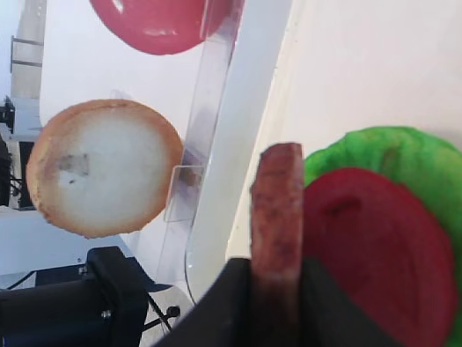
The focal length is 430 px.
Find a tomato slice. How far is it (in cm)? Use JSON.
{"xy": [373, 235], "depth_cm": 15.6}
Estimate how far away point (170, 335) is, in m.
0.08
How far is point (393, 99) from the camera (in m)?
0.18
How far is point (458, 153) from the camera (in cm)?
14.3
